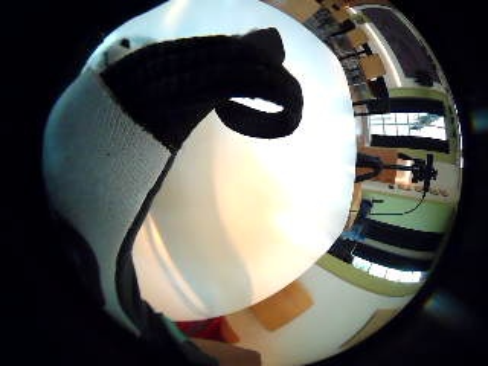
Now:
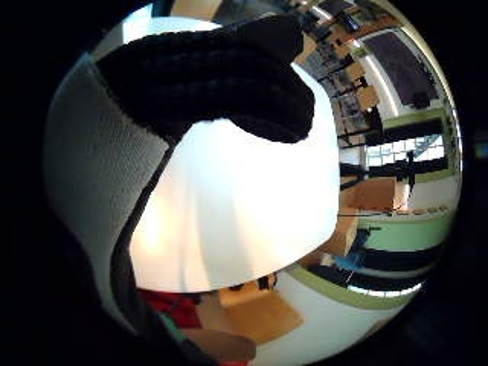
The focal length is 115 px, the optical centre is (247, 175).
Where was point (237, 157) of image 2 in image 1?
[251, 211]
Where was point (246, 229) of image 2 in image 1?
[271, 272]
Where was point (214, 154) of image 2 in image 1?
[210, 225]
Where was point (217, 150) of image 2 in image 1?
[213, 215]
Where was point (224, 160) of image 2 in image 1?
[232, 225]
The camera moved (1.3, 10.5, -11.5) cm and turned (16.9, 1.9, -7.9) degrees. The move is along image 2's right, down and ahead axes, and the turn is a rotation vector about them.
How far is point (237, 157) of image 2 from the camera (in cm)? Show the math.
Match in image 1: (251, 211)
Lens distortion: small
Corrected for the turn = (251, 211) rotated by (-16.9, -1.9, 7.9) degrees = (239, 253)
Shift in y = 253 - 157 = 96 px
Pixels from centre = 253 - 175 = 78 px
Depth = (focal length × move down - pixels from centre × move ahead) / shift = (115 × 10.5 - 78 × (-11.5)) / 96 = (1207.5 - (-897)) / 96 = 2104.5 / 96 = 21.9 cm
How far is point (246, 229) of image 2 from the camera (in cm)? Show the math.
Match in image 1: (271, 272)
Lens distortion: too large to triangulate
Estimated depth ≈ 21.9 cm
